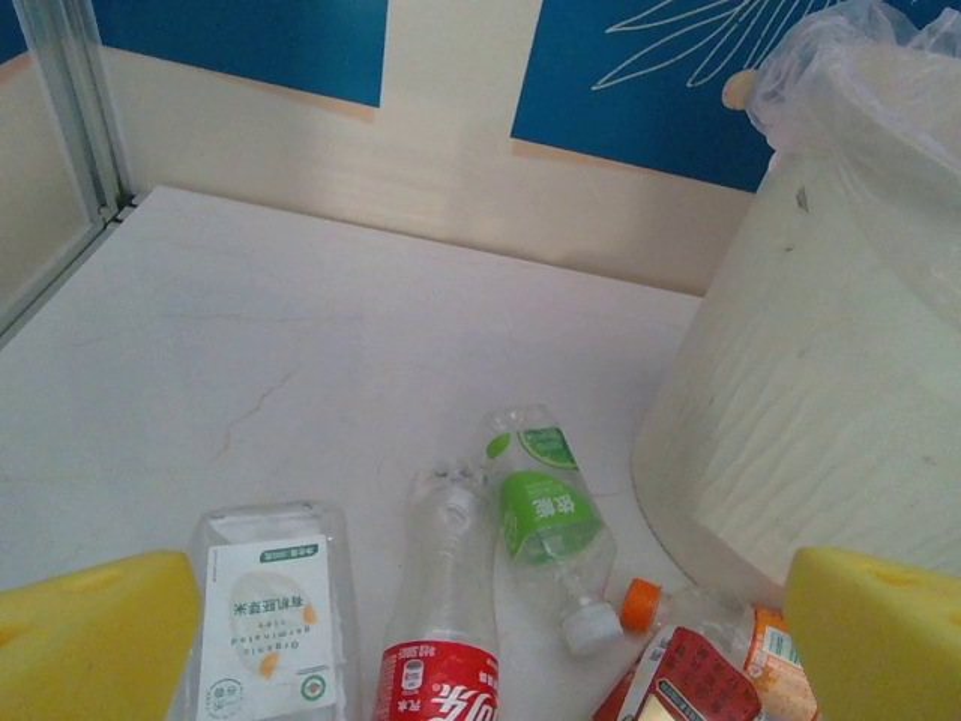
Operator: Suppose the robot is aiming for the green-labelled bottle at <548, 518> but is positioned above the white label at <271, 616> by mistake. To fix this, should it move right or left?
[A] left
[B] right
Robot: [B]
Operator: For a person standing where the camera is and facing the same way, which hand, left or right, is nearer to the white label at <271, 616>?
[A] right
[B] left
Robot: [B]
